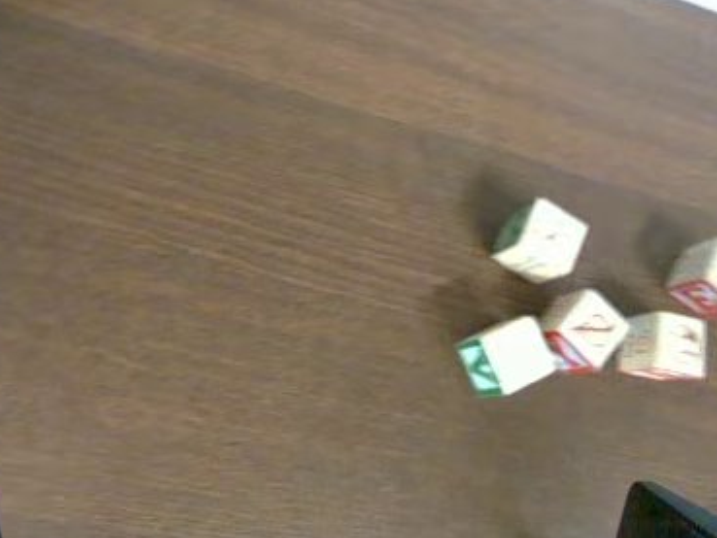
Out of point (694,422) and point (467,496), which is closer in? Reply in plain English. Point (467,496) sits closer.
what depth is point (325,204) at
In cm, please. Reply in plain English. 33.2 centimetres from the camera.
Is point (395,220) less than 80 centimetres out from the lens? Yes.
